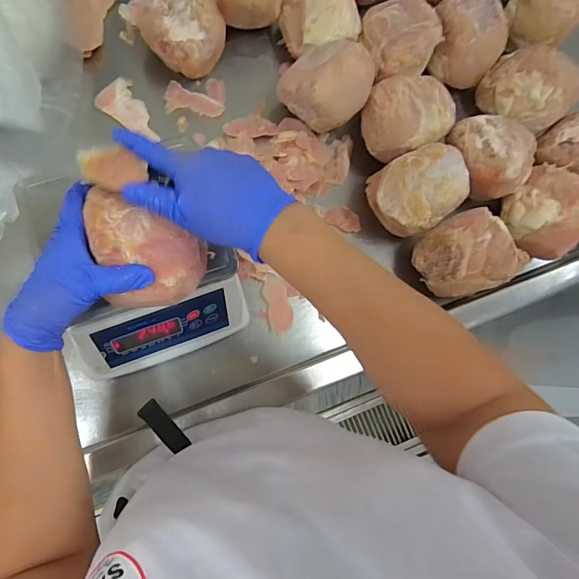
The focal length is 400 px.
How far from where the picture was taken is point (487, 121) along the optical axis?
2.182 feet

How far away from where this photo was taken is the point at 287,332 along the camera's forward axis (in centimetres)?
59.8

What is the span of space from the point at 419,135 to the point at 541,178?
19.3cm

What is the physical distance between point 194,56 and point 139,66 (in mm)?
114

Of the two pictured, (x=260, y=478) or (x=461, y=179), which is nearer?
(x=260, y=478)

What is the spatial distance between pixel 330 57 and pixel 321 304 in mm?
424

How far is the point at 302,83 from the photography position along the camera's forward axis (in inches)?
23.63

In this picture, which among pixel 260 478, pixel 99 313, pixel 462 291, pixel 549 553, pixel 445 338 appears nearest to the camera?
pixel 549 553

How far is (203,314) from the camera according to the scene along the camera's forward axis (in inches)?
19.32

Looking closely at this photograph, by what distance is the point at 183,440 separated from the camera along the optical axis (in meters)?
0.40

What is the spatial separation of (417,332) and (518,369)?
0.85 metres

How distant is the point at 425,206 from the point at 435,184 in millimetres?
33

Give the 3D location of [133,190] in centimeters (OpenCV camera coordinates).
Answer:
(-13.3, -8.1, 32.3)

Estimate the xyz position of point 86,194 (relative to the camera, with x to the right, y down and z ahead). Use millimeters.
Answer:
(-184, -83, 339)

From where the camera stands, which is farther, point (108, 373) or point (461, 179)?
point (461, 179)

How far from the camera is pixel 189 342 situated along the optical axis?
51.8cm

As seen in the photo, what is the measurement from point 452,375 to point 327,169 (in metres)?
0.44

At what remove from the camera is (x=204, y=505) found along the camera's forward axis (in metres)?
0.26

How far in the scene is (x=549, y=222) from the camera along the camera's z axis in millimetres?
643

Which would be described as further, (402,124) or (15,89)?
(402,124)

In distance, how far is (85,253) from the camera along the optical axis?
32.1 centimetres

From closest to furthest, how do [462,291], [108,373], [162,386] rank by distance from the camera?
[108,373] < [162,386] < [462,291]

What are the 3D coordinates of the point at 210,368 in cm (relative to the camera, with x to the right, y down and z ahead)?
(-11.8, 11.6, 55.9)
